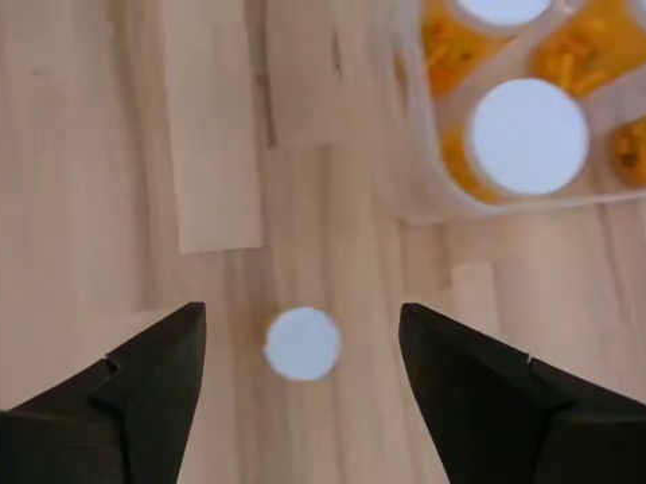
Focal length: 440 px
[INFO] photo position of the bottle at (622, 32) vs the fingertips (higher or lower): Higher
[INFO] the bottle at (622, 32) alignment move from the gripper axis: 142 mm to the right; 75 mm up
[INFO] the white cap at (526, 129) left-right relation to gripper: Right
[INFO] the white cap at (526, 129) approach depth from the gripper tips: 74 mm
